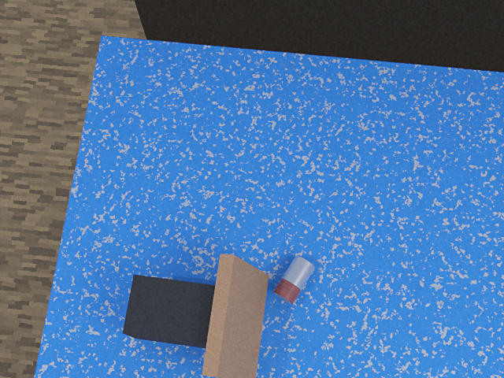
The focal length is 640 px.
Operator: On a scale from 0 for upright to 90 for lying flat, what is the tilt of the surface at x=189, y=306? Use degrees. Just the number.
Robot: 90
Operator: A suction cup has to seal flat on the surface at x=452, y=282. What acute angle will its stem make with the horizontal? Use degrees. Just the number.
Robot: 90
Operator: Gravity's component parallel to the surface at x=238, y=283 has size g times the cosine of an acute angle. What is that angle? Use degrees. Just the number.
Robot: 21
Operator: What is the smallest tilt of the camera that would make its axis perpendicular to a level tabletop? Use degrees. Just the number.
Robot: 17
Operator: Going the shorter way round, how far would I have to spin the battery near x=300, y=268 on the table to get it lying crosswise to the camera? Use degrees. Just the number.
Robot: 57
